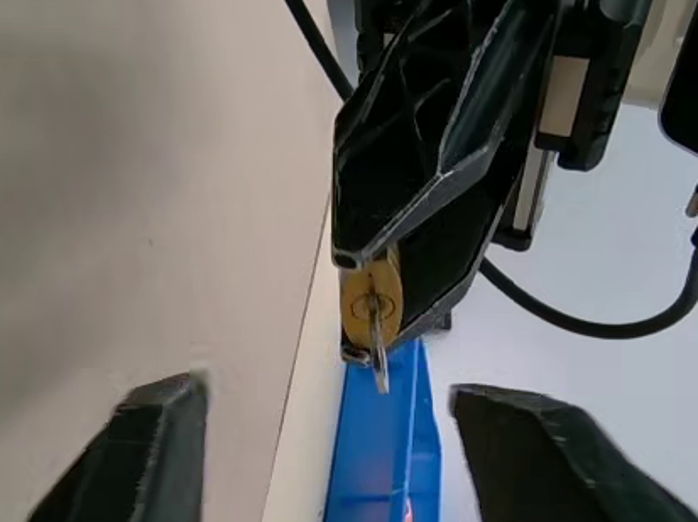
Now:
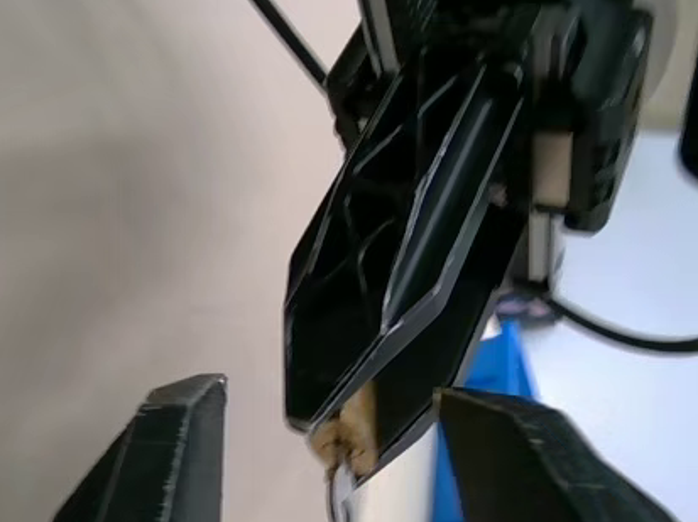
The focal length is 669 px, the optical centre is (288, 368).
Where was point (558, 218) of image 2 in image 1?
[553, 156]
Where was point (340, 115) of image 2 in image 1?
[367, 27]
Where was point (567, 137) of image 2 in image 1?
[582, 63]
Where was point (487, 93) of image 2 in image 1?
[522, 3]
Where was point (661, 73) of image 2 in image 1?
[641, 45]
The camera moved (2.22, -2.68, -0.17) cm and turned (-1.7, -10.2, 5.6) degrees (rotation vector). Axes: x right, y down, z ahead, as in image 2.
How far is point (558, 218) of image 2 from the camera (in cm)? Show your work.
Same point in image 1: (553, 156)
Lens distortion: small
Corrected for the turn = (553, 156) rotated by (1.7, 10.2, -5.6) degrees = (680, 80)
Disparity in y = 80 - 218 = -138 px
Pixels from centre = 80 - 368 = -288 px
Depth = (focal length · move down - pixels from centre · move ahead) / disparity = (669 · (-2.68) - (-288) · (-0.17)) / (-138) = (-1792.92 - 48.96) / (-138) = -1841.88 / (-138) = 13.3 cm
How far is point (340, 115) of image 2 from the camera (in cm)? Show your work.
Same point in image 1: (367, 27)
Lens distortion: small
Corrected for the turn = (367, 27) rotated by (1.7, 10.2, -5.6) degrees = (457, -23)
Disparity in y = -23 - 115 = -138 px
Pixels from centre = -23 - 368 = -391 px
Depth = (focal length · move down - pixels from centre · move ahead) / disparity = (669 · (-2.68) - (-391) · (-0.17)) / (-138) = (-1792.92 - 66.47) / (-138) = -1859.39 / (-138) = 13.5 cm
